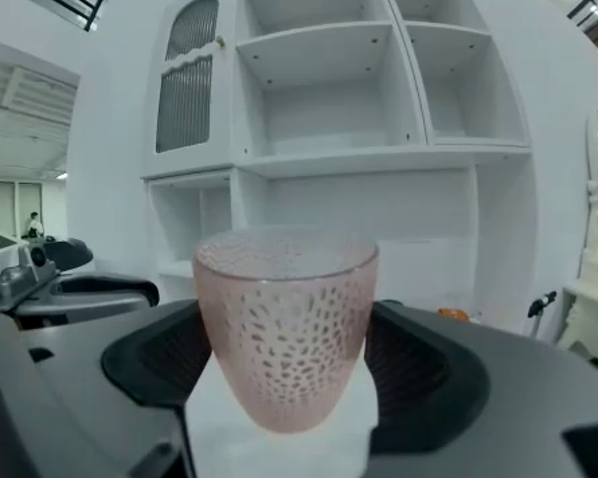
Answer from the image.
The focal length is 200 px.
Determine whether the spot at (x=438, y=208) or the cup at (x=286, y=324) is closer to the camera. The cup at (x=286, y=324).
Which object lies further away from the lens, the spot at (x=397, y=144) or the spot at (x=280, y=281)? The spot at (x=397, y=144).
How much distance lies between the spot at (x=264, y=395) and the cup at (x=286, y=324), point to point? 4.5 cm.
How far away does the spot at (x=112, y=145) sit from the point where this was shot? 67.7 cm.
